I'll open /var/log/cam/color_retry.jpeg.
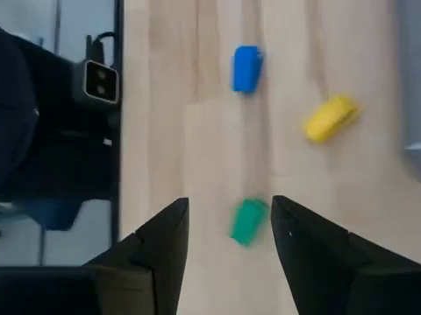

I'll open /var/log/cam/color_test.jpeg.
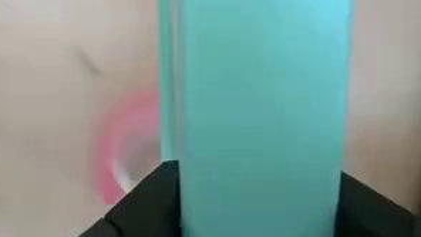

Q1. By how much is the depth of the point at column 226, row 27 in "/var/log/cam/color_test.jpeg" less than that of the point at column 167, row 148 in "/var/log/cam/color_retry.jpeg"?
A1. 8.9 inches

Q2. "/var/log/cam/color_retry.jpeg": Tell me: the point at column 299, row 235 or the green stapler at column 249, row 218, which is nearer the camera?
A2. the point at column 299, row 235

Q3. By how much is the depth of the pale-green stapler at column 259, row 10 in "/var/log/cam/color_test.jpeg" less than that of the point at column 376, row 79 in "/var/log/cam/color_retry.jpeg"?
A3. 5.1 inches

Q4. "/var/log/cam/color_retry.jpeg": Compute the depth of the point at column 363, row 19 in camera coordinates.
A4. 8.3 inches

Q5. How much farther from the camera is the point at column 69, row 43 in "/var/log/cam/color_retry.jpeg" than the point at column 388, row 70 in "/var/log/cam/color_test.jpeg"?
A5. 67.0 inches

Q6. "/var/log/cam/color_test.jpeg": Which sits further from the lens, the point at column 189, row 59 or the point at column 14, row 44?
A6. the point at column 14, row 44

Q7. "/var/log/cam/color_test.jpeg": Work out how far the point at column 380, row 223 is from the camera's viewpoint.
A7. 2.9 inches

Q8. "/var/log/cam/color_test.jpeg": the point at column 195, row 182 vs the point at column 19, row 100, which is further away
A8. the point at column 19, row 100

